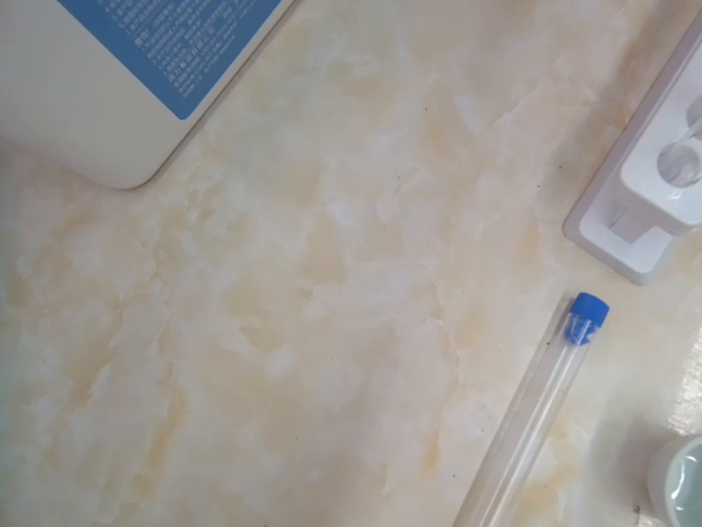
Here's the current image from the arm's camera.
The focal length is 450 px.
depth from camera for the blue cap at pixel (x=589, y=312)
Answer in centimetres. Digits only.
18.5
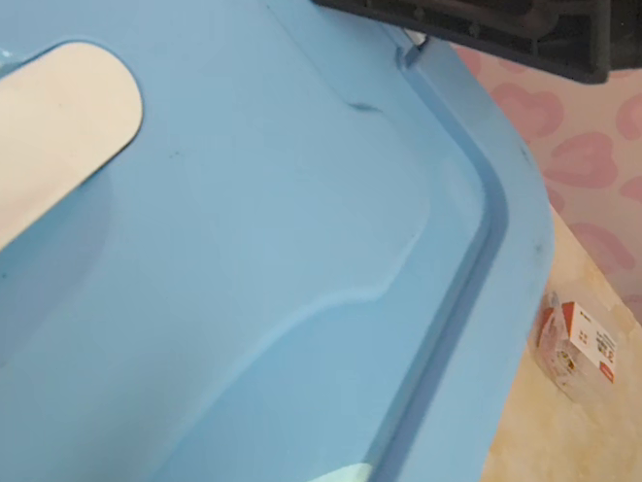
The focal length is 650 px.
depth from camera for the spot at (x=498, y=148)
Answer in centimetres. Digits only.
21.1
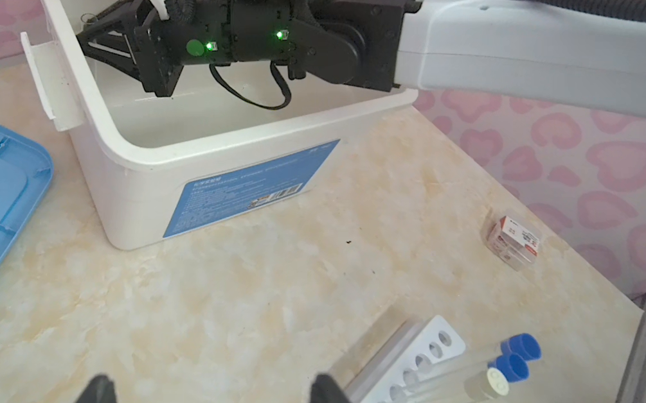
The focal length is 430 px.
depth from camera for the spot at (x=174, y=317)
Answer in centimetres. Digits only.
39.5
